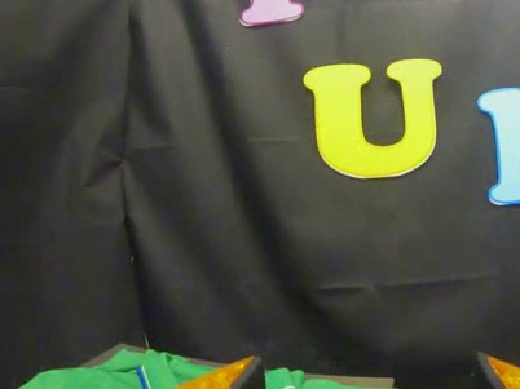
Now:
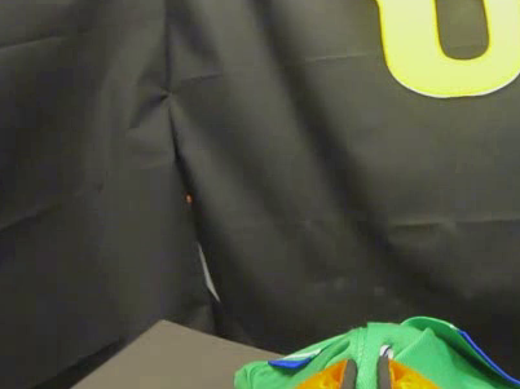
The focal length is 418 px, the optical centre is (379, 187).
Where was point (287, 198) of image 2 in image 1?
[222, 262]
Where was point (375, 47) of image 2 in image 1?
[309, 133]
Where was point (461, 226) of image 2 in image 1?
[378, 289]
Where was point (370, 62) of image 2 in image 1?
[304, 146]
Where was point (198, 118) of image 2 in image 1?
[147, 186]
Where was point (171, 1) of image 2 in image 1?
[135, 74]
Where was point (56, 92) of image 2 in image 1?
[30, 138]
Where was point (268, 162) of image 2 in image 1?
[207, 228]
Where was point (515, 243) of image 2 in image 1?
[428, 303]
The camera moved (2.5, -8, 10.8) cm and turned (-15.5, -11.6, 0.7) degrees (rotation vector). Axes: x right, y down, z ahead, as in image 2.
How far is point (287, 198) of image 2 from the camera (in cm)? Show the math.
In image 1: (222, 262)
Lens distortion: too large to triangulate
Estimated depth ≈ 86.1 cm
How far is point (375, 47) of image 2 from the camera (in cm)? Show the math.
In image 1: (309, 133)
Lens distortion: too large to triangulate
Estimated depth ≈ 75.5 cm
